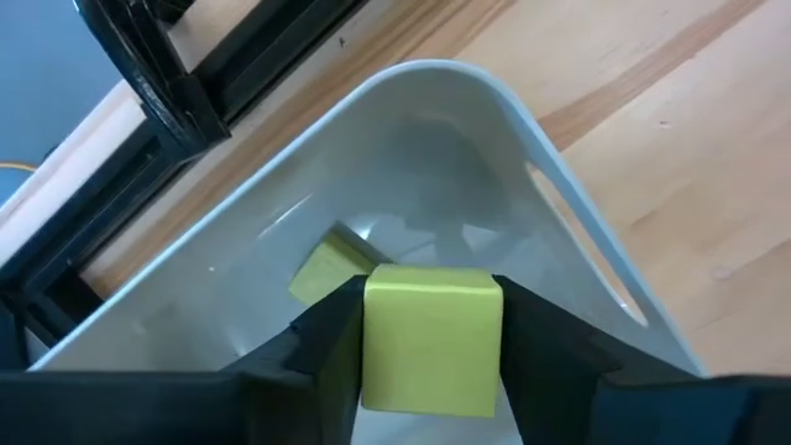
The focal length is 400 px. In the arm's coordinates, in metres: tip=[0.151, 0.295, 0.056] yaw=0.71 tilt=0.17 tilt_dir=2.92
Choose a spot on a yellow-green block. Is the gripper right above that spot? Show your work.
Yellow-green block: pixel (433, 310)
Where the gripper would land: (435, 296)
Gap right in the image ≈ 0.000 m
Gap up in the image ≈ 0.006 m (measured parallel to the ground, though from here the point appears below the landing spot)
Image right, in the arm's axes = (cos(yaw), sin(yaw)) = (cos(0.71), sin(0.71)) = (0.758, 0.652)
Image up, in the arm's axes = (-sin(yaw), cos(yaw)) = (-0.652, 0.758)
Move = gap right * image right + gap up * image up = 0.000 * (0.758, 0.652) + 0.006 * (-0.652, 0.758) = (-0.004, 0.005) m
Goal = tip + move = (0.151, 0.295) + (-0.004, 0.005) = (0.147, 0.300) m
Length of the move = sqrt((-0.004)^2 + 0.005^2) = 0.006 m
Lined up (within 0.02 m)? 0.006 < 0.02, so yes
